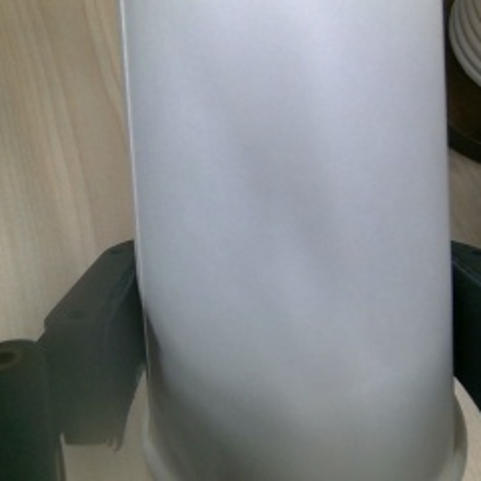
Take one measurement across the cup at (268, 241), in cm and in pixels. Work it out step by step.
True size ~ 4.5 cm
Endpoints: (137, 248), (447, 232)
Apparent size = sqrt((447 - 137)**2 + (248 - 232)**2) = 310 px
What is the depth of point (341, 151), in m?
0.05
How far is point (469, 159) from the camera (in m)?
0.18
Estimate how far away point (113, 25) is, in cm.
19.5
